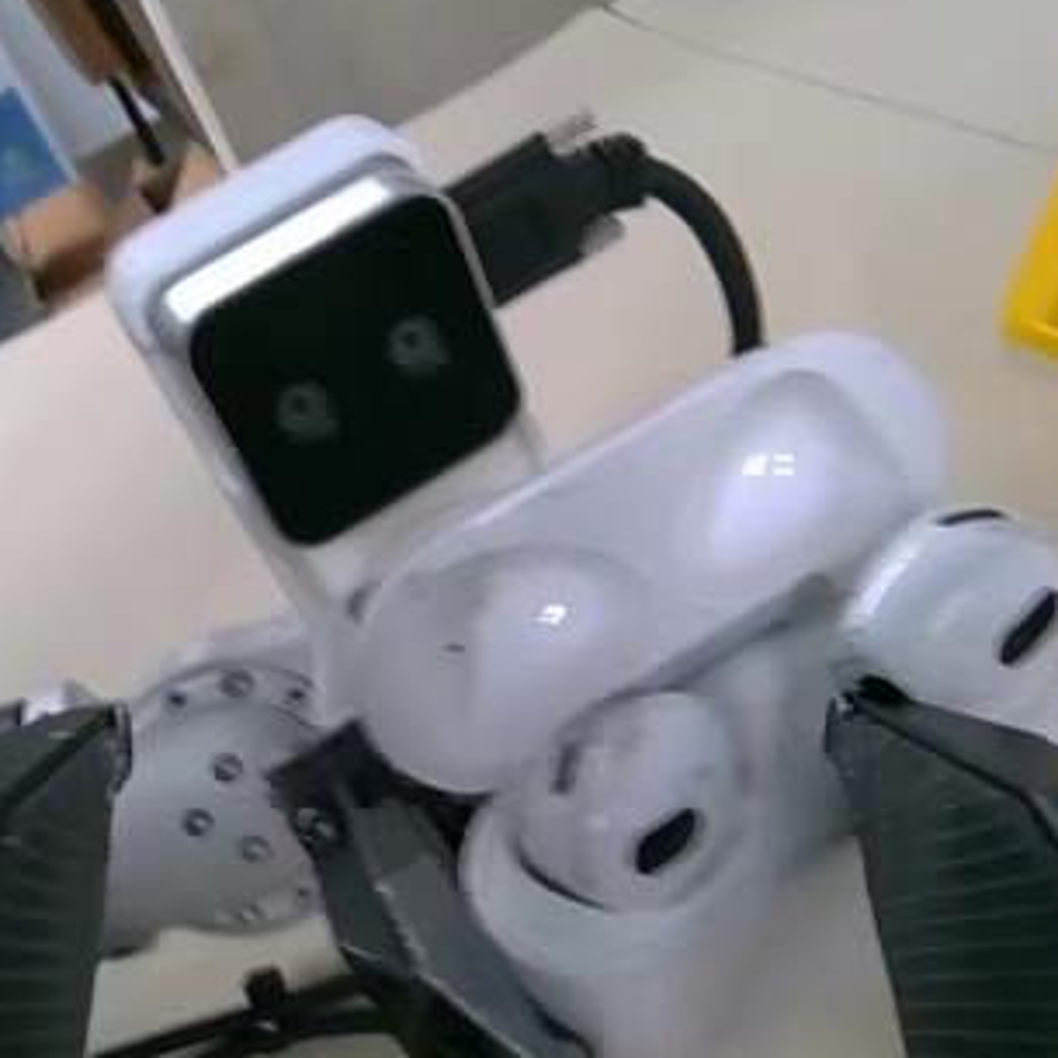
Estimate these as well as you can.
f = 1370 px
Q1. Estimate the earbud at pixel (633,806)'s real width, not how big it looks in the image. A rough figure will do.
A1. 0.02 m

Q2. Please tell me the depth of the earbud at pixel (633,806) as seen from the camera. A rough figure will do.
A2. 0.12 m

